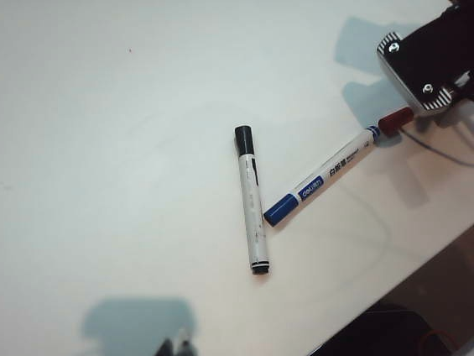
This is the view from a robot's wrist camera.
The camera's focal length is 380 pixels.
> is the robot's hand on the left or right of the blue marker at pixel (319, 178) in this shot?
Left.
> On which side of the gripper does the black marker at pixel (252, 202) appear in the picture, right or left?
Right.
